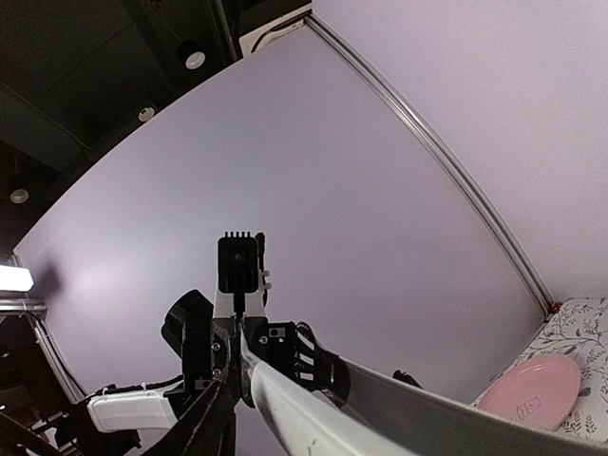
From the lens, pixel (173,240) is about 0.646 m away.
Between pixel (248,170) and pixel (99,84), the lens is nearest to pixel (248,170).
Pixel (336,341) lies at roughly 0.610 m from the camera.
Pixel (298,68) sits 0.719 m from the camera.
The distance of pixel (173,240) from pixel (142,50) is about 2.400 m.
